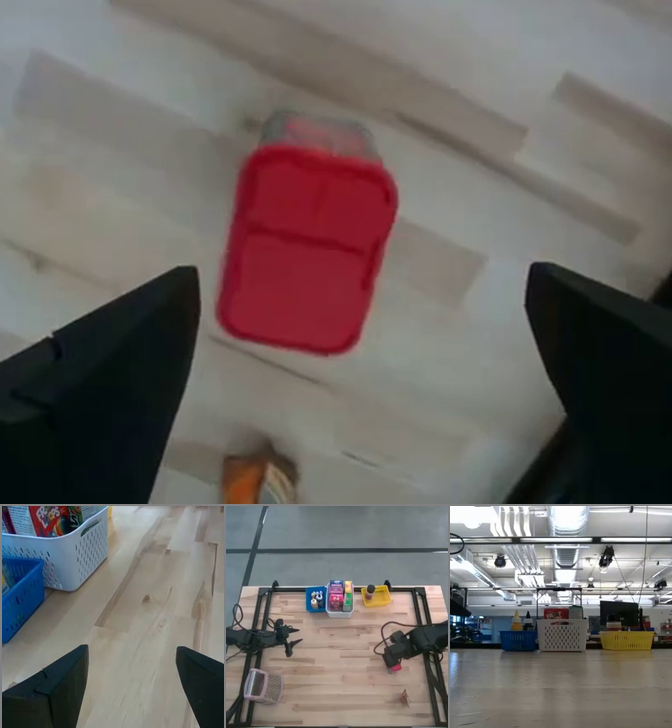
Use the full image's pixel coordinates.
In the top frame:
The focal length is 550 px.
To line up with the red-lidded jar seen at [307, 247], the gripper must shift left.
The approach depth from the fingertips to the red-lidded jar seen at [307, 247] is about 2 inches.
